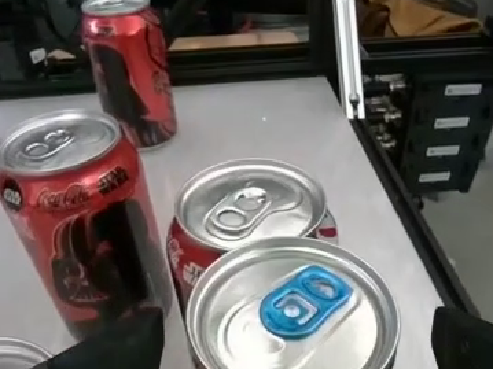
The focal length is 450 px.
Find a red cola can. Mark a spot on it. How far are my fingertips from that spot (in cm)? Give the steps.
Where the fingertips would meet: at (295, 324), depth ≈ 11.0 cm
Red cola can: at (72, 181), depth ≈ 18.1 cm
Forward = object depth - fingertip depth = 18.1 - 11.0 = 7.1 cm
Right of the fingertips ≈ -8.4 cm
Down from the fingertips ≈ -4.6 cm
Total distance = sqrt(forward^2 + right^2 + down^2) = sqrt(7.1^2 + (-8.4)^2 + (-4.6)^2) = 11.9 cm
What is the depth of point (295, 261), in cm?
11.9
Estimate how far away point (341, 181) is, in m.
0.370
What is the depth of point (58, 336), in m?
0.267
